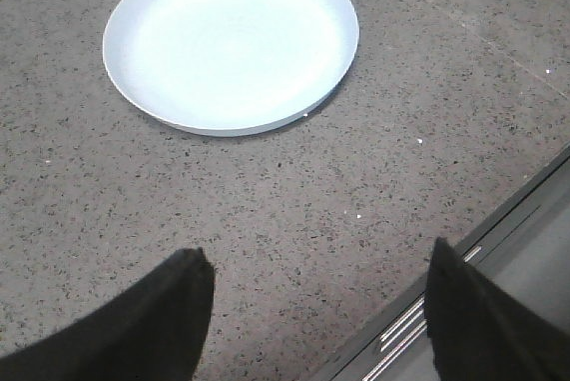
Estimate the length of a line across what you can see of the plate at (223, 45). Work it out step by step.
Real size ≈ 18.2 cm
Edges: (103, 46), (356, 46)
Apparent size = 356 - 103 = 253 px
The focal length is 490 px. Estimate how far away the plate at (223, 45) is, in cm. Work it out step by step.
Distance from the camera = focal length · real size / apparent size = 490 · 18.2 / 253 = 35.2 cm
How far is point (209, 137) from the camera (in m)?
0.332
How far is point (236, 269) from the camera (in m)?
0.283
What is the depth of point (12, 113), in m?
0.343
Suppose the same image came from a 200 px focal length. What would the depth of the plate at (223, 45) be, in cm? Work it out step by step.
Distance from the camera = focal length · real size / apparent size = 200 · 18.2 / 253 = 14.4 cm
